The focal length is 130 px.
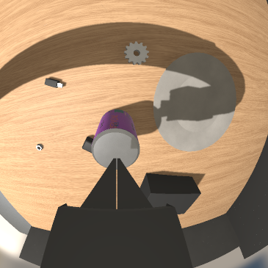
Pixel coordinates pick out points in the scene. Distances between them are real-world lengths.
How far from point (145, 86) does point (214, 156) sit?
0.302 m

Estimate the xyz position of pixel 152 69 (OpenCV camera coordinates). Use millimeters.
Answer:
(40, -129, 249)

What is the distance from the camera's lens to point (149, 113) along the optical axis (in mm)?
289

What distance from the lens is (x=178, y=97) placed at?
0.276 metres

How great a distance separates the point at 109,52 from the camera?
224mm

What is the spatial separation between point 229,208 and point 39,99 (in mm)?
1032

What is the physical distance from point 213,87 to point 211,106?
0.046m

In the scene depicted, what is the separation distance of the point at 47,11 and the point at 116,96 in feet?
0.867

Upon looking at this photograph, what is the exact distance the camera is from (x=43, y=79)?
22.6 cm

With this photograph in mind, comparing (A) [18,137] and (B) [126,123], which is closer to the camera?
(B) [126,123]

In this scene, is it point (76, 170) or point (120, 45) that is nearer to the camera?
point (120, 45)

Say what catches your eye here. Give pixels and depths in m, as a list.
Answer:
- box (170, 191): 0.315 m
- plug (53, 83): 0.223 m
- plate (194, 102): 0.283 m
- can (115, 139): 0.184 m
- gear (136, 58): 0.221 m
- nut (40, 147): 0.287 m

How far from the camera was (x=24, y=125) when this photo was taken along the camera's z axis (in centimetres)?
26.3

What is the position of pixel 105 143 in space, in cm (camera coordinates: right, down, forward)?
(-4.1, 1.4, 18.6)

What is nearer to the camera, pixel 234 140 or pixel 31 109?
pixel 31 109

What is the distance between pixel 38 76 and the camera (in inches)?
8.70

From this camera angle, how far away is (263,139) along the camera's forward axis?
378 millimetres

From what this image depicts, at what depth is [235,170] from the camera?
1.387 feet
